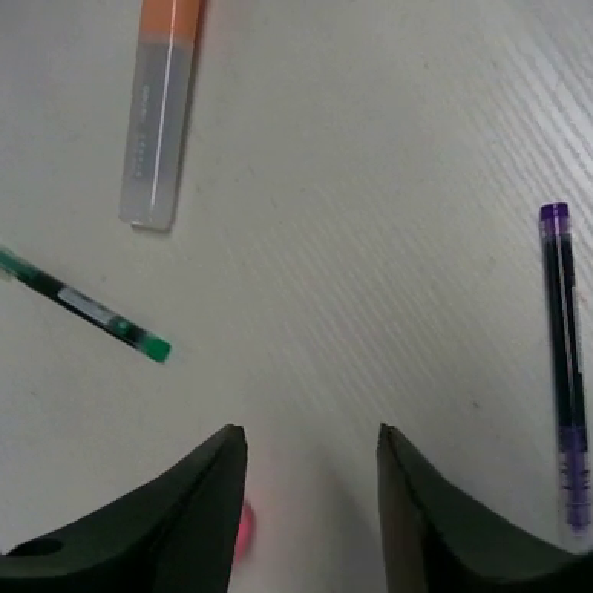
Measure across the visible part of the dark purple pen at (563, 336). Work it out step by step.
True size ≈ 11.6 cm
Opposite edges: (553, 204), (579, 537)
Size in pixels = √((579 − 553)² + (537 − 204)²) = 334 px
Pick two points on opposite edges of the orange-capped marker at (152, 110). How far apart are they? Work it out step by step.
True size ≈ 2.3 cm
Opposite edges: (131, 108), (187, 115)
Size in pixels = √((187 − 131)² + (115 − 108)²) = 56 px
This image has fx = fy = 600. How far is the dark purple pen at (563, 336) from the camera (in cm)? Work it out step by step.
Distance from the camera = focal length × true size ÷ size in pixels = 600 × 11.6 ÷ 334 = 20.8 cm
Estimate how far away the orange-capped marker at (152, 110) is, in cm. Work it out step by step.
Distance from the camera = focal length × true size ÷ size in pixels = 600 × 2.3 ÷ 56 = 24.6 cm
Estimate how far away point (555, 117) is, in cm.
20.6
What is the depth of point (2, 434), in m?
0.301
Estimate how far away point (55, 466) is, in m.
0.291
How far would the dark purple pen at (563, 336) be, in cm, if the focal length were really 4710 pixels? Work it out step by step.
Distance from the camera = focal length × true size ÷ size in pixels = 4710 × 11.6 ÷ 334 = 163.6 cm
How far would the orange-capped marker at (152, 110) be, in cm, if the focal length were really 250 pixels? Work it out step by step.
Distance from the camera = focal length × true size ÷ size in pixels = 250 × 2.3 ÷ 56 = 10.3 cm
